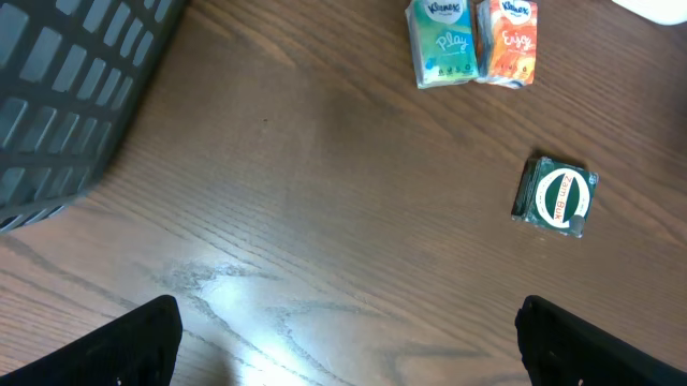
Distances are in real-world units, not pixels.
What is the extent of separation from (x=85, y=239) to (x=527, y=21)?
43.5 cm

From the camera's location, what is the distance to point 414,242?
1.097 feet

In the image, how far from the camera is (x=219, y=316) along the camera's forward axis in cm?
31.6

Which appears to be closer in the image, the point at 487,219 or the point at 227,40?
the point at 227,40

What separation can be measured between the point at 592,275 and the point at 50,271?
0.513 meters

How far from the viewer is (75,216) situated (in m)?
0.298

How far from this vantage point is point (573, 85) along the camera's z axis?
34.8 centimetres

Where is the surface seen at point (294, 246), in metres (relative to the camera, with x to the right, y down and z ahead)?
(-0.048, 0.048, 0.321)

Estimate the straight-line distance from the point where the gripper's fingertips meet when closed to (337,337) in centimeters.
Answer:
25.5

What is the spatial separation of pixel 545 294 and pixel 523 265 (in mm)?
40

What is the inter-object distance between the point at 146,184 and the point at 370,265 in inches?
8.44

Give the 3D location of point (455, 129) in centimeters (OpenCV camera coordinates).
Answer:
(10.5, -6.2, 33.5)

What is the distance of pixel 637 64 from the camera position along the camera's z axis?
356 millimetres

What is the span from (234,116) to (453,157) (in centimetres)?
20.8

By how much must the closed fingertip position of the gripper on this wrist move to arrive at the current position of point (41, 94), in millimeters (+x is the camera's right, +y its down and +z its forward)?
(-152, -83, 77)

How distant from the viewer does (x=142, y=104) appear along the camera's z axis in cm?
30.2

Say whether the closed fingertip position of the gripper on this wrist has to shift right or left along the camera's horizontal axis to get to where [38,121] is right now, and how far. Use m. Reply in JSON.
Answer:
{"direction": "left", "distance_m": 0.160}

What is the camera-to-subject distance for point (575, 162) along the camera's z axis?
0.351 m

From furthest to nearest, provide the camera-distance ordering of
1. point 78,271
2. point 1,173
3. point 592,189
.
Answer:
point 592,189, point 78,271, point 1,173

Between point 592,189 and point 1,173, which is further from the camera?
point 592,189

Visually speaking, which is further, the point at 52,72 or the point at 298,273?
the point at 298,273

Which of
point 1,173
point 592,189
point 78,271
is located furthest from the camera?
point 592,189

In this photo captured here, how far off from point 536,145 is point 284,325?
0.300 meters

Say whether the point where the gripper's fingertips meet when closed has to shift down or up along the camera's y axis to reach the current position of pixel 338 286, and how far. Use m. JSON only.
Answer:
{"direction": "down", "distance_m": 0.054}

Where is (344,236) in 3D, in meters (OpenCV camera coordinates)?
(-0.002, 0.040, 0.326)

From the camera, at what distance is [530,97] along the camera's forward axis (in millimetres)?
343

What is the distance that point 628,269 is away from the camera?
0.362m
